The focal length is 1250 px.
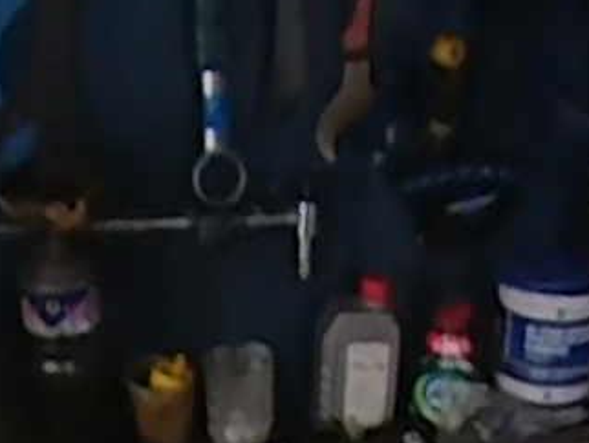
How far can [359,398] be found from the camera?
4.200ft

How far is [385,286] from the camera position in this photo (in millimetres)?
1311

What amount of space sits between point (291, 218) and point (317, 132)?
0.089 m

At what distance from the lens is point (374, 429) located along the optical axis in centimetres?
128.4

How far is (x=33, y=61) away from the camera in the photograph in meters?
1.123

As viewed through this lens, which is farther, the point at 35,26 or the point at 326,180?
the point at 326,180

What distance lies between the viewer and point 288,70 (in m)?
1.212

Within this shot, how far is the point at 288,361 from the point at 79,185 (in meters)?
0.315

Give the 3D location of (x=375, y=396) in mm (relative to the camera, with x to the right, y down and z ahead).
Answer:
(82, 177, 1276)

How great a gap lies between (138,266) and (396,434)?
32.0 centimetres

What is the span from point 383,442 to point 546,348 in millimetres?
190

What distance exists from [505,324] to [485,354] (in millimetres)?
42

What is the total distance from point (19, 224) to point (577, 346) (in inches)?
22.45

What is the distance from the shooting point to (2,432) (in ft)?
3.680

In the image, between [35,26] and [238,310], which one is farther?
[238,310]

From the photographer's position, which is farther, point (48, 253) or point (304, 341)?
point (304, 341)

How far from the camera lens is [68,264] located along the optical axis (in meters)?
1.148

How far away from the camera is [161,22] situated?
1180mm

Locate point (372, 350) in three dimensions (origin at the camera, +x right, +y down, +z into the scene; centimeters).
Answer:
(7.7, 12.9, 125.8)

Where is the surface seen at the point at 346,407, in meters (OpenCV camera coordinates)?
(0.053, 0.190, 1.285)

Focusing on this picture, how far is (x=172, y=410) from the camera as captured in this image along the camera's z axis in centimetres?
122.4
